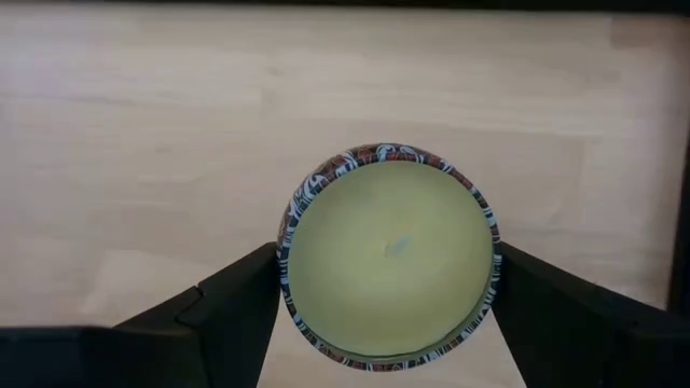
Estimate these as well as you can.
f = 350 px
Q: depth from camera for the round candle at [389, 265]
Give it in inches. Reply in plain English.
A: From where the picture was taken, the round candle at [389, 265] is about 3.8 inches away.
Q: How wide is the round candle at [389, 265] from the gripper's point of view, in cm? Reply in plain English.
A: In reality, the round candle at [389, 265] is 5.5 centimeters wide.
